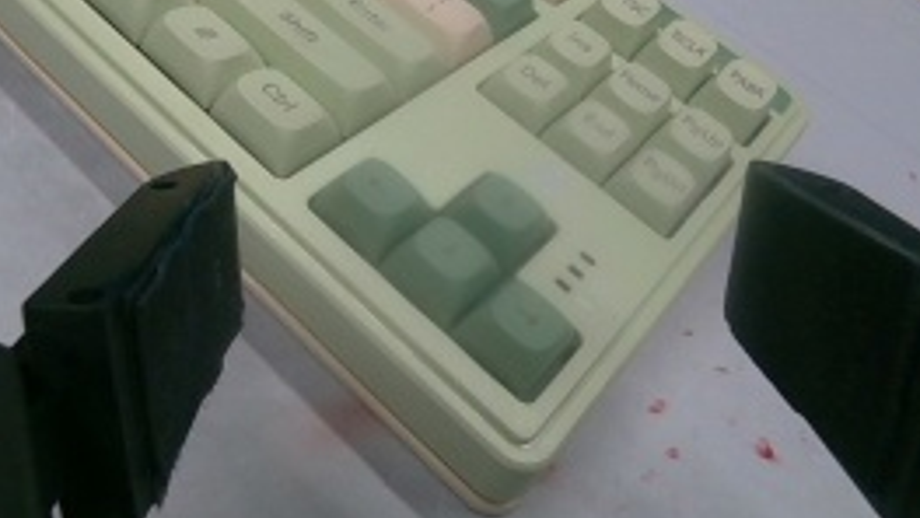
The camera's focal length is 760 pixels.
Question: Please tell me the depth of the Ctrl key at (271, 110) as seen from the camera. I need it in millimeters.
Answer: Roughly 156 mm from the viewpoint.

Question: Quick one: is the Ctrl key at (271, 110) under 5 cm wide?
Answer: yes

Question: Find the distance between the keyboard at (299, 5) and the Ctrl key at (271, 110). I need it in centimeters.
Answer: Estimated: 3.6 cm.

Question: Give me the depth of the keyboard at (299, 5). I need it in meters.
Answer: Roughly 0.179 m from the viewpoint.

